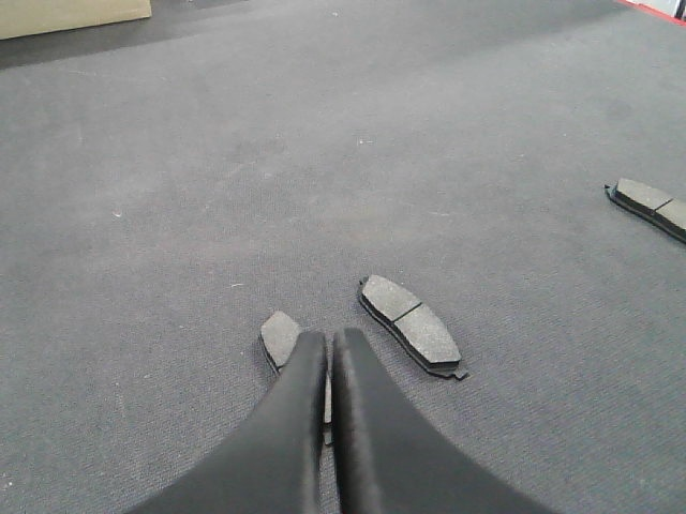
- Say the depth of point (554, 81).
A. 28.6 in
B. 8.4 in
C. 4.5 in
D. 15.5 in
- A. 28.6 in
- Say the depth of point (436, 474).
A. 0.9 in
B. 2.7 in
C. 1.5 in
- B. 2.7 in
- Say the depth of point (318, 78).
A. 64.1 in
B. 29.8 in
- B. 29.8 in
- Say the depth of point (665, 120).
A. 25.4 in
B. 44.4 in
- A. 25.4 in
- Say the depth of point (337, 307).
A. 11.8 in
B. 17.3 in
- B. 17.3 in
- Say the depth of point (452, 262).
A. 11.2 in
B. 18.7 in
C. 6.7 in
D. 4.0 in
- B. 18.7 in
